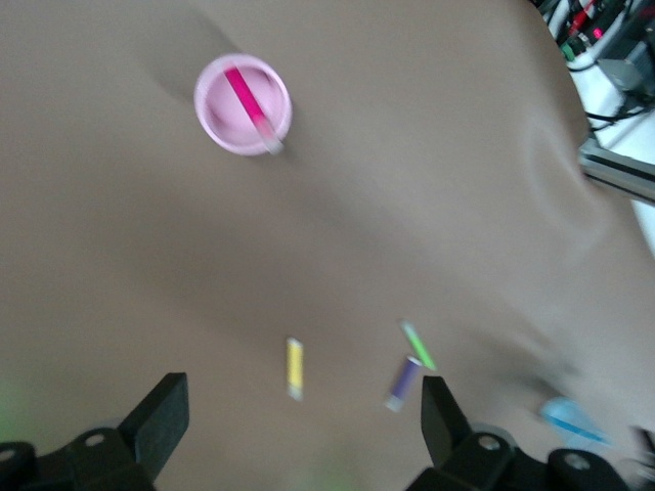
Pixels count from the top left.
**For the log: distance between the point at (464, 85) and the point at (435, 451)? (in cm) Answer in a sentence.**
The real-world distance between the point at (464, 85) and the point at (435, 451) is approximately 51.6 cm.

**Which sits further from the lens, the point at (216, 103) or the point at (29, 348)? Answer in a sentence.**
Seen from the camera, of the point at (29, 348) and the point at (216, 103) the further one is the point at (29, 348).

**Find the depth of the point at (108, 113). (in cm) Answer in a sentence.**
The point at (108, 113) lies at roughly 44.7 cm from the camera.

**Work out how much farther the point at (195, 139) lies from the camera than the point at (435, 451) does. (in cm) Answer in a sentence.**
The extra depth of the point at (195, 139) over the point at (435, 451) is 35.2 cm.

